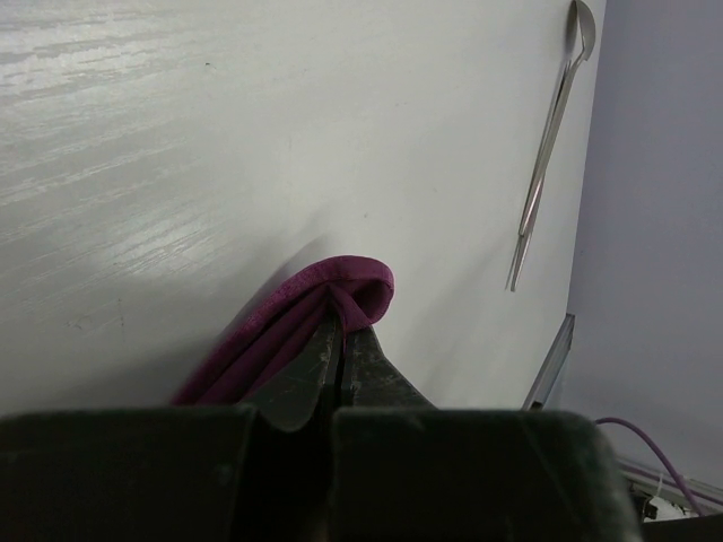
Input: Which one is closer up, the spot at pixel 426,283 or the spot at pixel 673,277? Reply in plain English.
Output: Closer: the spot at pixel 426,283
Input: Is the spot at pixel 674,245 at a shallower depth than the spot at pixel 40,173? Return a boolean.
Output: False
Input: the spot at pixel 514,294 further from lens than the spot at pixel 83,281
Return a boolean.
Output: True
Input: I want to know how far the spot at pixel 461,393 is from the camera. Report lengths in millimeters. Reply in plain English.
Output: Roughly 332 mm.
